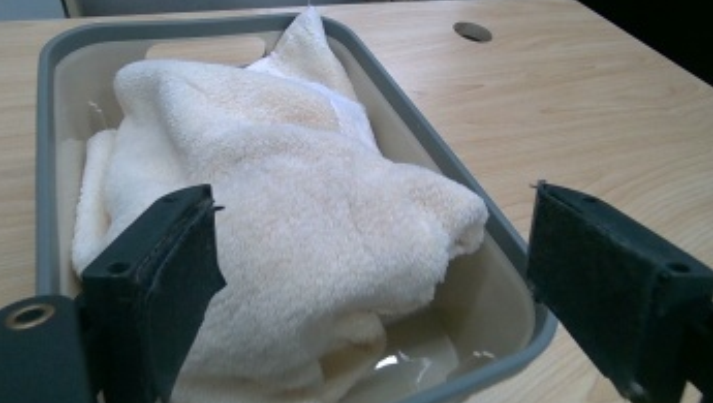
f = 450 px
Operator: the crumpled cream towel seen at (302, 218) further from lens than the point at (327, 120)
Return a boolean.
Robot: false
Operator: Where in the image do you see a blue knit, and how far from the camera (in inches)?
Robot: I can't see the blue knit here.
